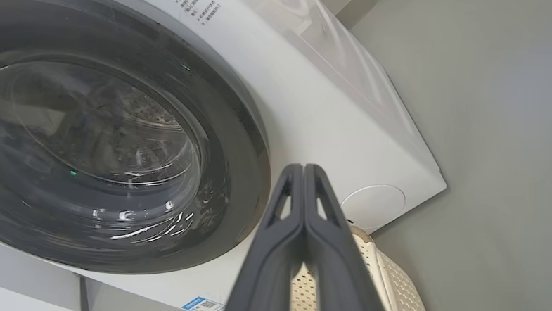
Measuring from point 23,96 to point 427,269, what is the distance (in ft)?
1.895

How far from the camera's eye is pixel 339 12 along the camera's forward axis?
97.5 cm

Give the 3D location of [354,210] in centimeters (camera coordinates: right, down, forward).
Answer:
(12.3, 8.5, 53.9)

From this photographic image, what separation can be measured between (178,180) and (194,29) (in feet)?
0.795

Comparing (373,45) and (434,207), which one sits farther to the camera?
(373,45)

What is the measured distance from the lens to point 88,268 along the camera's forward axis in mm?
580

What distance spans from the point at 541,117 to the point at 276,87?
1.263ft

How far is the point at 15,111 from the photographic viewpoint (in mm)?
438

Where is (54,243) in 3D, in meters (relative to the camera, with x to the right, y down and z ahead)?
(-0.335, 0.133, 0.552)

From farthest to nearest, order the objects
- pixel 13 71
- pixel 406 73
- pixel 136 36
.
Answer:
pixel 406 73 > pixel 13 71 > pixel 136 36

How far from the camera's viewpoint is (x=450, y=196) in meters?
0.523

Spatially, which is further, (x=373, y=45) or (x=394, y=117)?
(x=373, y=45)

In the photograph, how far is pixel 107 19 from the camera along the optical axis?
0.304 meters

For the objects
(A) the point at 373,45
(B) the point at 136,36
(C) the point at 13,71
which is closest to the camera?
(B) the point at 136,36

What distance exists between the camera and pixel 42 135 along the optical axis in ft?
1.578

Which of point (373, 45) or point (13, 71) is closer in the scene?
point (13, 71)

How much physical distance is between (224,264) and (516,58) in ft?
1.999

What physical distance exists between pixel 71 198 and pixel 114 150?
0.397 feet

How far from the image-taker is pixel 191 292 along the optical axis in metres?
0.688

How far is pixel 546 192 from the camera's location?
0.418 meters

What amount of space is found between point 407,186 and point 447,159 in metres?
0.105

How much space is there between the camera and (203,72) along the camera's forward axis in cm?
33.8

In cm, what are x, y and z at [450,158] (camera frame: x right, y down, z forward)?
(28.6, 0.6, 55.1)
